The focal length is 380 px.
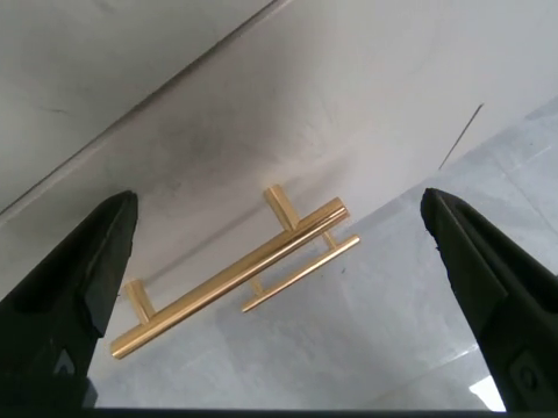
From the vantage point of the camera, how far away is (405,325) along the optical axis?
2.028 feet

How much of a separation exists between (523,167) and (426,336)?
300mm

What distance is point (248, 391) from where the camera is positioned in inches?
26.18

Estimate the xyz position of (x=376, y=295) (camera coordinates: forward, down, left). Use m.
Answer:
(0.628, 0.141, -0.157)

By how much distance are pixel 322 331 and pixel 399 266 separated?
0.546 ft

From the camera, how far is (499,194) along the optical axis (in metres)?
0.604

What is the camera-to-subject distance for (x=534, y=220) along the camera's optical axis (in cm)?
59.4

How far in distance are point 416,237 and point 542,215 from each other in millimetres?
181

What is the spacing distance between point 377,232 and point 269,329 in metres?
0.249

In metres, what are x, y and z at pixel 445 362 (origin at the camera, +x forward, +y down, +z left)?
(0.613, 0.243, -0.261)

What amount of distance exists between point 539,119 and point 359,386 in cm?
50.4

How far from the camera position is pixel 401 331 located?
24.35 inches

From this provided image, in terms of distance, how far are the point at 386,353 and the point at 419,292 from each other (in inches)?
4.43

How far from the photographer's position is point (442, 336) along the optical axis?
607 mm

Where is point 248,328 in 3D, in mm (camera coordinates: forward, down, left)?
(667, 210, 55)

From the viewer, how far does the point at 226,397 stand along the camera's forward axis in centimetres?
66.2

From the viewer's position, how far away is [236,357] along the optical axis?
672 mm

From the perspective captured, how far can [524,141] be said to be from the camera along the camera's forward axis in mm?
601
